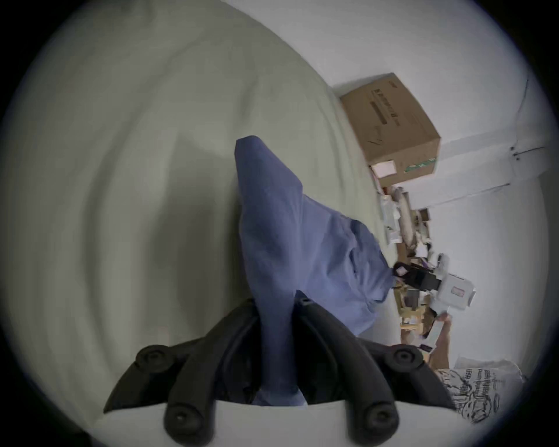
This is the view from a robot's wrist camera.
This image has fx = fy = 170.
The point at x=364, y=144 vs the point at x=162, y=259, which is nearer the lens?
point at x=162, y=259
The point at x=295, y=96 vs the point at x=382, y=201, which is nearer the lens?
point at x=295, y=96
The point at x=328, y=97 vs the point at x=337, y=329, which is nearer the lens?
point at x=337, y=329
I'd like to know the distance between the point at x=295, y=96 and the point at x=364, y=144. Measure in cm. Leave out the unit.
73.5
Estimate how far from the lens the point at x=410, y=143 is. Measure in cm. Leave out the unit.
64.5
